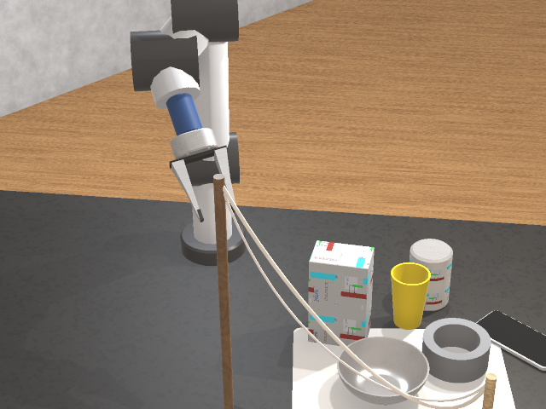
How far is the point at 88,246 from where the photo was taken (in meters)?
2.039

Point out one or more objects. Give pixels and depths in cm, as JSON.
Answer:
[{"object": "can", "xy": [438, 268], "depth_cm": 179.9}]

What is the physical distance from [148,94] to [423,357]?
2707mm

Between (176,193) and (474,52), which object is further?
(474,52)

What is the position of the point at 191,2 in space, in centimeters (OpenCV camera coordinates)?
(-12.7, -31.5, 163.4)

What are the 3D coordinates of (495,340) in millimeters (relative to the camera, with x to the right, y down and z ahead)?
(374, 229, 1763)

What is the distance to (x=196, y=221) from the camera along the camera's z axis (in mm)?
1968

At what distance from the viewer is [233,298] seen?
1.888 metres

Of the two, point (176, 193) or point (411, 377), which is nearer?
point (411, 377)

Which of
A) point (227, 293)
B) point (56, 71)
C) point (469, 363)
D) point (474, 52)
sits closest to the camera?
point (227, 293)

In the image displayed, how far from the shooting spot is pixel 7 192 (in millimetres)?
2221

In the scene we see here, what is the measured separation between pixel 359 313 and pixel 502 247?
1.427 ft

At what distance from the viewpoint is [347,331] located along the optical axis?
5.729 feet

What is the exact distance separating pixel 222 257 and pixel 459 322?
51.9 centimetres

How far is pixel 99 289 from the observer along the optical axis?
6.290ft

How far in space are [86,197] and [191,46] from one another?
2.169 ft

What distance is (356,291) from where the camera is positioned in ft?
5.581

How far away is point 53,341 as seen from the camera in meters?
1.789
